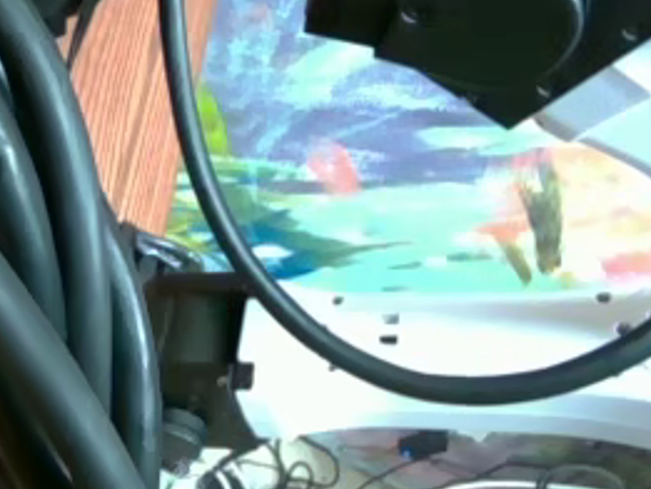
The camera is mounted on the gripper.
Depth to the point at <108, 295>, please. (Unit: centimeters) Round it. 8 centimeters.
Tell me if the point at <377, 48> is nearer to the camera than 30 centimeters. Yes.
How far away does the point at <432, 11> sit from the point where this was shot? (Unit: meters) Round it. 0.18 meters.
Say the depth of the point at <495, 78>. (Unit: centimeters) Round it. 19 centimeters.
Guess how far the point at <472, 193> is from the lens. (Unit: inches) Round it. 45 inches.
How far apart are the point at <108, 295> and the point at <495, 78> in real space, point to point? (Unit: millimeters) 131 millimeters.
